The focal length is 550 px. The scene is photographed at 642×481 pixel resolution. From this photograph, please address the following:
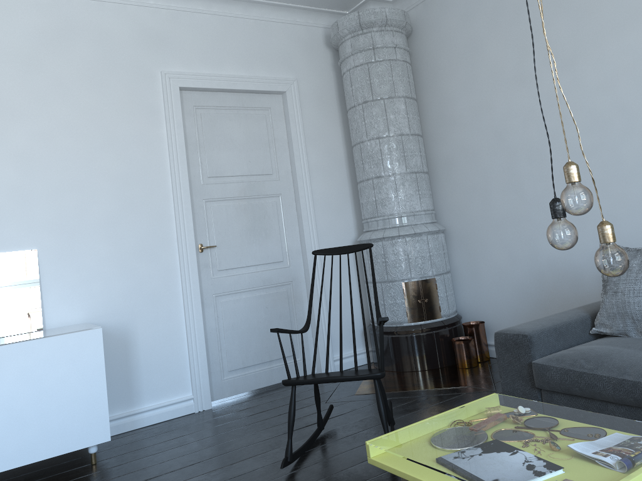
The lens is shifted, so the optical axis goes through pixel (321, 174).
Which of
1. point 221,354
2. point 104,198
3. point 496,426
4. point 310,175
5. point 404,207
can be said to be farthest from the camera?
point 496,426

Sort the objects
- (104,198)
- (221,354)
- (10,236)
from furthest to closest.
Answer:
(221,354), (104,198), (10,236)

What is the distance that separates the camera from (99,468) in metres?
2.97

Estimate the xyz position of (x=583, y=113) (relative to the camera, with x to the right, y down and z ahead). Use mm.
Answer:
(1696, -399, 3568)

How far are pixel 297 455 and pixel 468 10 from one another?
3.38m

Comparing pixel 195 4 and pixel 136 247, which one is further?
pixel 195 4

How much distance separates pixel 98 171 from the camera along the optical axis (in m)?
3.79

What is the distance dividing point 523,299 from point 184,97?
9.71 ft

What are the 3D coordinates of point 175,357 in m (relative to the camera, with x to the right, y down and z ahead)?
(-1.01, 1.28, 3.84)

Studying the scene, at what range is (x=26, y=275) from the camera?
3439mm

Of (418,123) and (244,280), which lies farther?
(418,123)

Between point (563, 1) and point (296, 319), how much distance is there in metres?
3.03

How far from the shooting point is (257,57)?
4.62 m

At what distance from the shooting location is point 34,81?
3.68m

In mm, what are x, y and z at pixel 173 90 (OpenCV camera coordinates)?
(-1110, -634, 4152)

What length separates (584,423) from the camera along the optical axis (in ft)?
32.2

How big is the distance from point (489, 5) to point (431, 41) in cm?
64

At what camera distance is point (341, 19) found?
4633mm

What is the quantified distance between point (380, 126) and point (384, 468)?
310 cm

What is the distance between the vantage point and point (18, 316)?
3359 mm

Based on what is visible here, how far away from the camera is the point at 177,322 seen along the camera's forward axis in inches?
153

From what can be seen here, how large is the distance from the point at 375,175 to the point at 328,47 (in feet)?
4.41

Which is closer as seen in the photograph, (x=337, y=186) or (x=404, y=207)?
(x=404, y=207)
